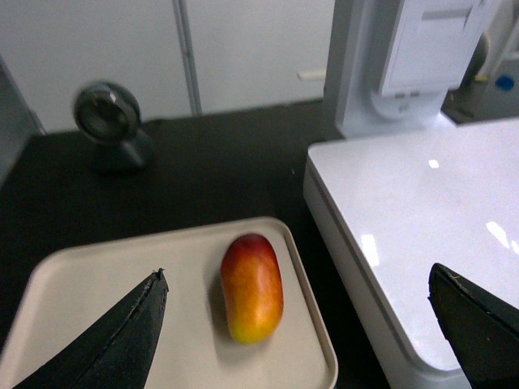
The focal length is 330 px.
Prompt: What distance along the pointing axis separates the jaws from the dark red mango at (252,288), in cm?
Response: 14.8 centimeters

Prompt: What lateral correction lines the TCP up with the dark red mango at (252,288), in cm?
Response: 2.1 centimeters to the left

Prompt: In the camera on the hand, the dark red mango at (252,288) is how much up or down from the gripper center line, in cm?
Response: 15.6 centimeters down

